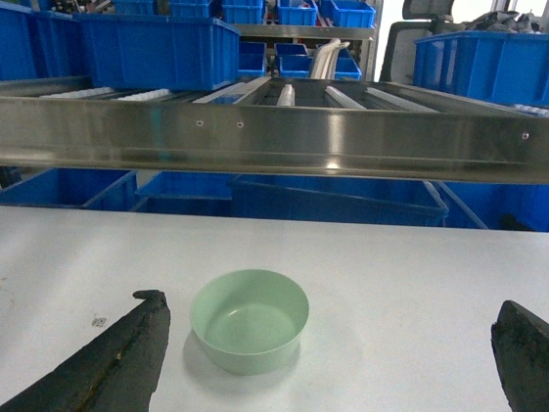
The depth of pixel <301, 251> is 555 millimeters.
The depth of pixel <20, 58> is 908 millimeters.
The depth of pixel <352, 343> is 410 millimeters.
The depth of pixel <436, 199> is 868 millimeters.
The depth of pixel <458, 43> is 963 millimeters.
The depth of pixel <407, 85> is 1133 millimeters.
